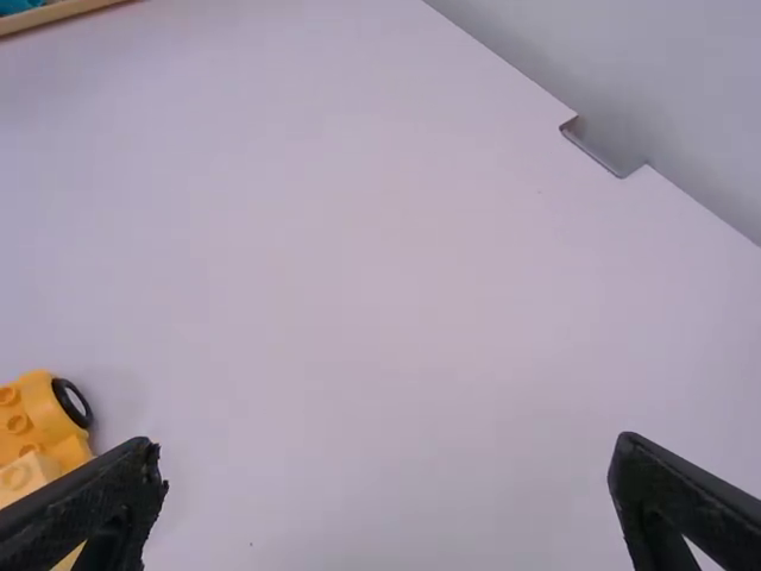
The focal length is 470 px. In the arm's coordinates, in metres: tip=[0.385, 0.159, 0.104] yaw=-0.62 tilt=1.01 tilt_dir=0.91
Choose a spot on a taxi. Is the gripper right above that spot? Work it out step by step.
Taxi: pixel (46, 418)
Going straight down, the gripper lands at: (364, 529)
Error right in the picture ≈ -0.142 m
Error up in the picture ≈ 0.041 m
Picture right, in the arm's axes = (cos(yaw), sin(yaw)) = (cos(-0.62), sin(-0.62)) = (0.814, -0.581)
Picture up, in the arm's axes = (-sin(yaw), cos(yaw)) = (0.581, 0.814)
Move = error right * picture right + error up * picture up = -0.142 * (0.814, -0.581) + 0.041 * (0.581, 0.814) = (-0.092, 0.116) m
Target = tip + move = (0.385, 0.159) + (-0.092, 0.116) = (0.293, 0.275) m
Length of the move = sqrt((-0.092)^2 + 0.116^2) = 0.148 m
Lined up (within 0.02 m)? 0.148 >= 0.02, so no
